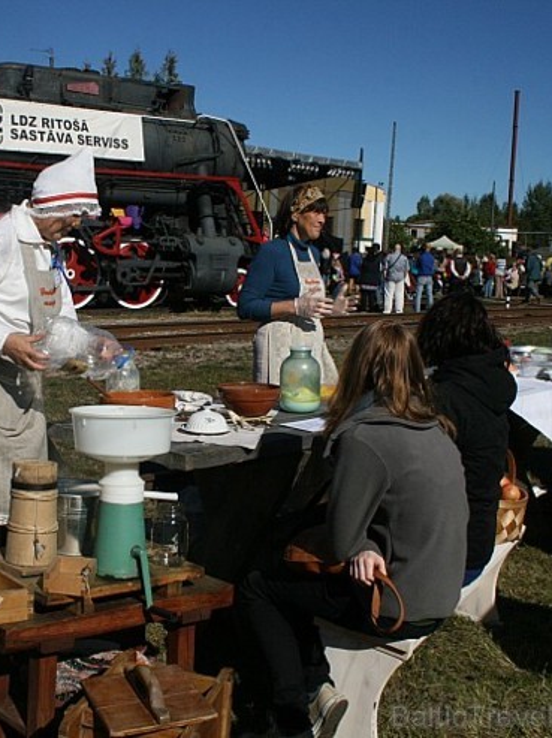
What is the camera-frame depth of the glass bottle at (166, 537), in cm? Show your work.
Opposite edges: (170, 501), (167, 567)
Real span parallel to the image plane ≈ 21.6 cm
Apparent span = √((170 − 167)² + (567 − 501)²) = 66 px
Focal length ≈ 990 px
Distance from the camera = focal length × real span / apparent span = 990 × 21.6 / 66 = 324.0 cm
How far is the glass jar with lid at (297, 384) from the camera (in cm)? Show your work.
Opposite edges: (300, 346), (300, 414)
Real span parallel to the image plane ≈ 29.6 cm
Apparent span = 414 − 346 = 68 px
Distance from the camera = focal length × real span / apparent span = 990 × 29.6 / 68 = 430.9 cm
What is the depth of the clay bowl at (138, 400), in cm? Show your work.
Opposite edges: (102, 394), (175, 400)
Real span parallel to the image plane ≈ 28.6 cm
Apparent span = √((175 − 102)² + (400 − 394)²) = 73 px
Distance from the camera = focal length × real span / apparent span = 990 × 28.6 / 73 = 387.9 cm
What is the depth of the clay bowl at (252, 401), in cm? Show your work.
Opposite edges: (220, 396), (279, 396)
Real span parallel to the image plane ≈ 24.7 cm
Apparent span = 279 − 220 = 59 px
Distance from the camera = focal length × real span / apparent span = 990 × 24.7 / 59 = 414.5 cm
